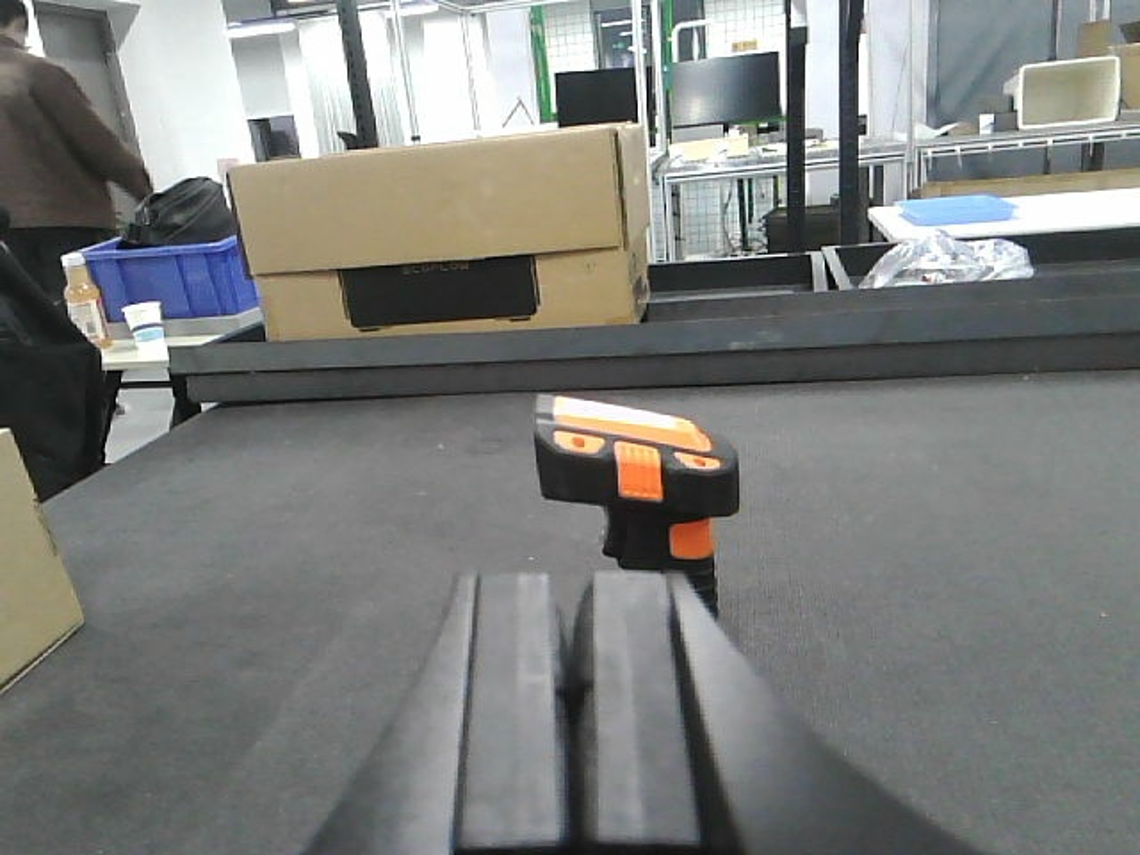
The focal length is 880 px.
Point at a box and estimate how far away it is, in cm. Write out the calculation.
Location: (501, 232)
Edges: (436, 144), (448, 331)
Apparent size = √((448 − 436)² + (331 − 144)²) = 187 px
Physical size ≈ 22.3 cm
Distance = focal length × physical size ÷ apparent size = 880 × 22.3 ÷ 187 = 104.9 cm
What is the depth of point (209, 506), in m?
0.839
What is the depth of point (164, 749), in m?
0.498
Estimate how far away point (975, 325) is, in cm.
92.8
